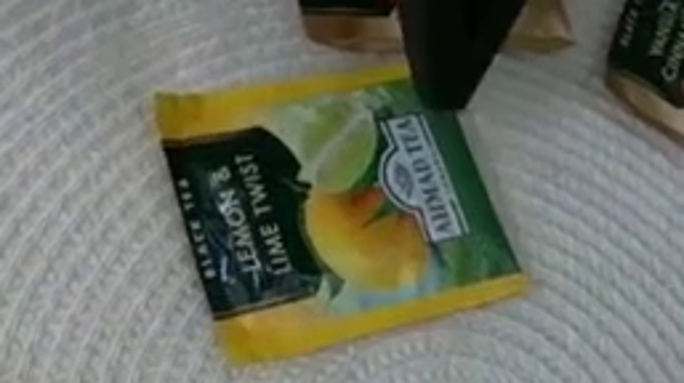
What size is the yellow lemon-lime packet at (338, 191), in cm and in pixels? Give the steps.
Physical span ~ 6.6 cm
Opposite edges: (309, 81), (376, 330)
Span in pixels = sqrt((376 - 309)**2 + (330 - 81)**2) = 258 px
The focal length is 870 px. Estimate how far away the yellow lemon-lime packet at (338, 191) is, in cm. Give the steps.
Depth = focal length * physical span / span in pixels = 870 * 6.6 / 258 = 22.3 cm
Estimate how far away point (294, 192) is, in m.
0.208
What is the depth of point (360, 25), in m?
0.225
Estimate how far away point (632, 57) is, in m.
0.241
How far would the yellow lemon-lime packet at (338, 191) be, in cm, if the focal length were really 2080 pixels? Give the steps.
Depth = focal length * physical span / span in pixels = 2080 * 6.6 / 258 = 53.2 cm
